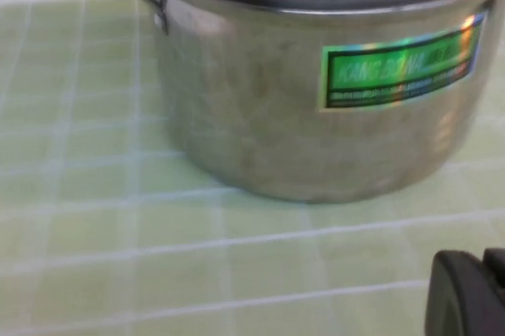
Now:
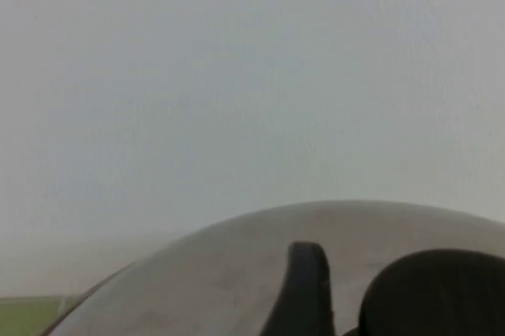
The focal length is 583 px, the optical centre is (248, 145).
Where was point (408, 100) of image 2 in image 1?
out of view
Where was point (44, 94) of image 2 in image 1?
out of view
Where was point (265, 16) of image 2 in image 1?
out of view
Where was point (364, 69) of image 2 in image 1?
out of view
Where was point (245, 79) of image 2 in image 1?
out of view
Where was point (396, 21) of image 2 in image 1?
out of view
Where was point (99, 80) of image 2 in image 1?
out of view
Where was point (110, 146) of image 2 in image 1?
out of view
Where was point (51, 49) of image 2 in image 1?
out of view
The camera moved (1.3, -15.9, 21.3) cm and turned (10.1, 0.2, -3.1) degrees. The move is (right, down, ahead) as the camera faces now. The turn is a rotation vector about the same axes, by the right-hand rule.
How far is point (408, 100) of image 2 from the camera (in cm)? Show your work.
Match in image 1: out of view, so can't triangulate
Estimated depth: about 30.7 cm
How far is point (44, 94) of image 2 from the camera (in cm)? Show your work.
Match in image 1: out of view, so can't triangulate
Estimated depth: about 29.6 cm
